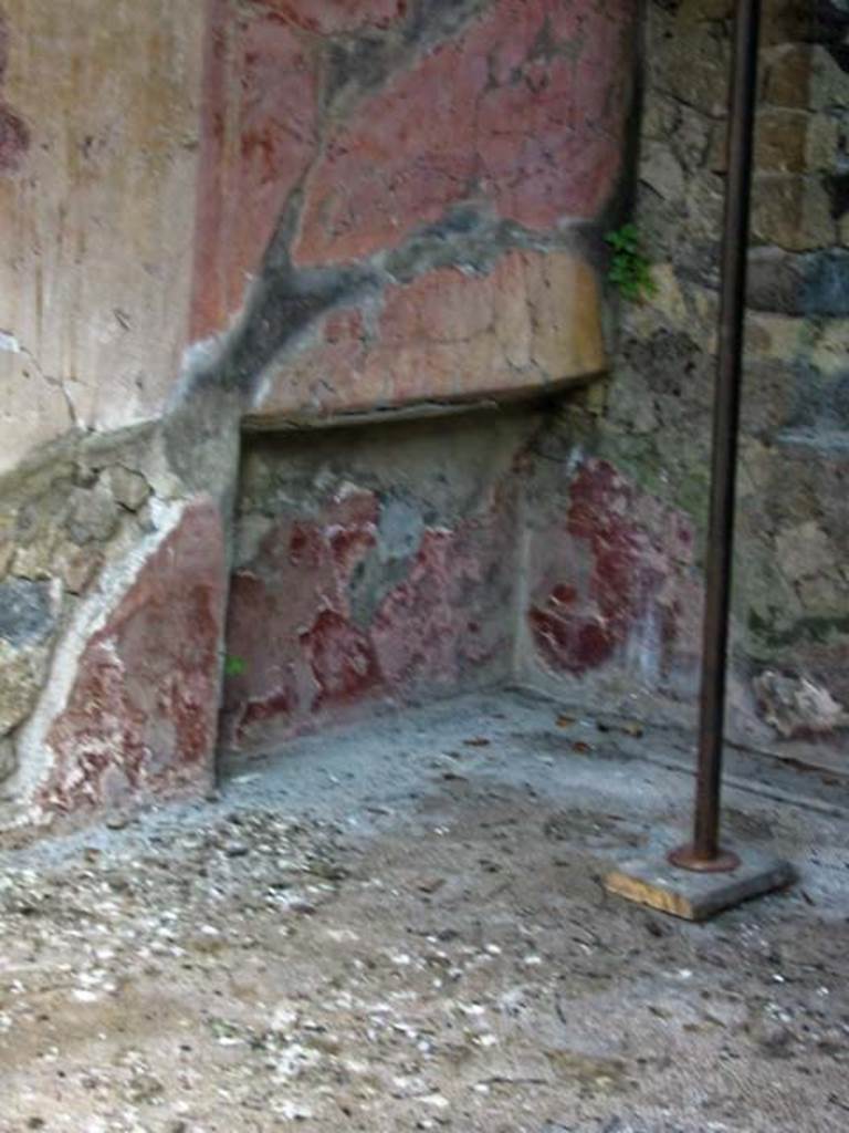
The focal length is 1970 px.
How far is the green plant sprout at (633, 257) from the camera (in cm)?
350.0
